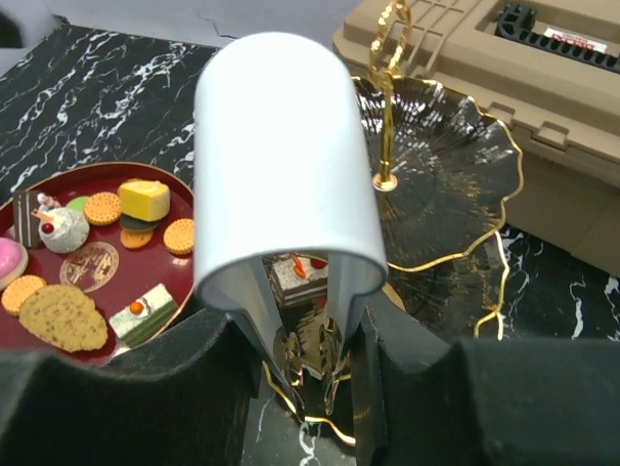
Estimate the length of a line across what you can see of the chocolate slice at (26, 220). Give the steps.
Physical size ≈ 7.0 cm
Edges: (26, 190), (27, 247)
Apparent size = sqrt((27 - 26)^2 + (247 - 190)^2) = 57 px
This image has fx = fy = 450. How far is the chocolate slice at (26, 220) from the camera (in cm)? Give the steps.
Distance = focal length * physical size / apparent size = 450 * 7.0 / 57 = 55.3 cm
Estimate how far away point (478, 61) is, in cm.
40.4
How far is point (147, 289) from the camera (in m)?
0.515
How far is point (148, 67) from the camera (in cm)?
77.3
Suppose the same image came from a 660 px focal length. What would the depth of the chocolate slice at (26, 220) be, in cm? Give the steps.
Distance = focal length * physical size / apparent size = 660 * 7.0 / 57 = 81.1 cm
